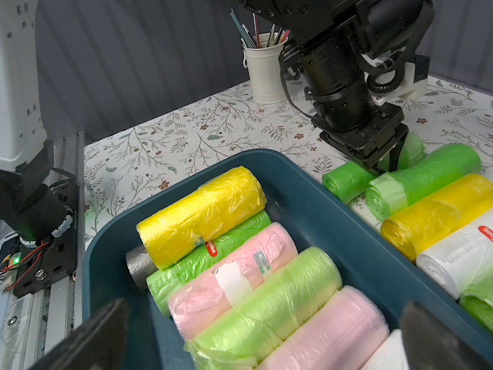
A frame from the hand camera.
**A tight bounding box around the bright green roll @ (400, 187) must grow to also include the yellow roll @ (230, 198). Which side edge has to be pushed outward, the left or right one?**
left

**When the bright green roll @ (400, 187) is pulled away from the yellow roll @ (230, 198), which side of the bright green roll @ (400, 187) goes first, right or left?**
right

